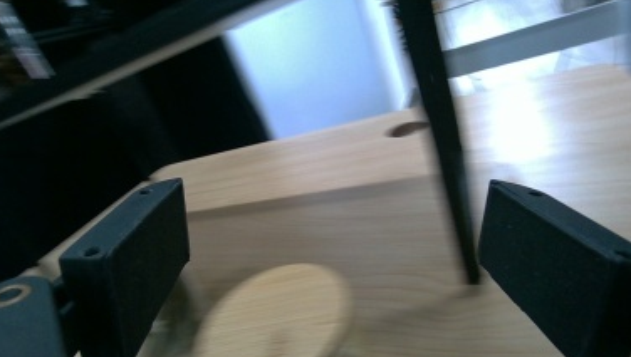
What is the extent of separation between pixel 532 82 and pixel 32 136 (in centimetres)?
145.3

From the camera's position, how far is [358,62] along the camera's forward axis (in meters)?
1.83

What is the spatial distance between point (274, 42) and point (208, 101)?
0.47 metres

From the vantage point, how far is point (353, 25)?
5.743 ft

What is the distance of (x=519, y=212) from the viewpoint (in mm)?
82

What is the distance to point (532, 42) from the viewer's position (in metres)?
1.70

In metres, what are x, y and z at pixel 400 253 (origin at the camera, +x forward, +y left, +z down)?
(0.291, -0.066, 0.059)

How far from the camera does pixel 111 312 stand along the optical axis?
2.51 inches

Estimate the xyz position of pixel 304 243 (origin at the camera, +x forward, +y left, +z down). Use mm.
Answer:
(348, 11, 62)

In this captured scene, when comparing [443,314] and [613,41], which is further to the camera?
[613,41]

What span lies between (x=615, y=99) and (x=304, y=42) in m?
1.61

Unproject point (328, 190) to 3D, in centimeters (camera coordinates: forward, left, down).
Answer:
(42.8, -1.4, 1.4)

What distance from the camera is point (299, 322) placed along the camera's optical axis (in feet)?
0.49

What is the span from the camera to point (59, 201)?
49.57 inches

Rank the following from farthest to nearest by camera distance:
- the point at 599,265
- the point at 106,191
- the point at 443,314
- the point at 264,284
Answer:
the point at 106,191 → the point at 443,314 → the point at 264,284 → the point at 599,265

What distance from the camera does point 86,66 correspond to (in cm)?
23.7

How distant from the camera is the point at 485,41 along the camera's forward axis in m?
1.73

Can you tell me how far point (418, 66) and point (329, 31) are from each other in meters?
1.74

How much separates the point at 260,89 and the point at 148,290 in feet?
6.63

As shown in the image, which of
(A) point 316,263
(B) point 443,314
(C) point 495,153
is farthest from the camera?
(C) point 495,153

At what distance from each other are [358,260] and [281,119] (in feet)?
6.05

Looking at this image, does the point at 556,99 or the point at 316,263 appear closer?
the point at 316,263

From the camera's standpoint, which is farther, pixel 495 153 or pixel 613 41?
pixel 613 41
